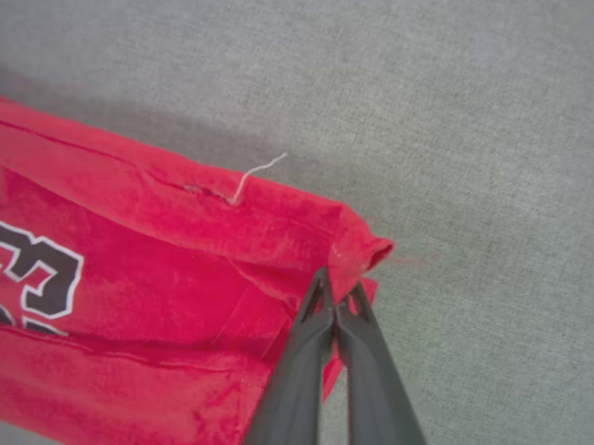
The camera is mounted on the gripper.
<question>Which is further into the scene, the spot at (39, 327) or the spot at (568, 322)?
A. the spot at (39, 327)
B. the spot at (568, 322)</question>
<answer>A</answer>
<question>Could you estimate how far the garment located at (122, 259) is from the camera?
A. 17.0 cm
B. 11.9 cm
C. 8.3 cm</question>
<answer>A</answer>
<question>What distance is the spot at (269, 335) from the camera at?
A. 62.1 cm
B. 15.3 cm
C. 30.9 cm
D. 125.0 cm</question>
<answer>B</answer>
<question>Kindly provide the distance between the garment located at (122, 259) and the spot at (39, 327).
A. 6.1 cm
B. 8.6 cm</question>
<answer>A</answer>
<question>Say the depth of the spot at (523, 376).
A. 7.2 cm
B. 14.9 cm
C. 30.8 cm</question>
<answer>B</answer>
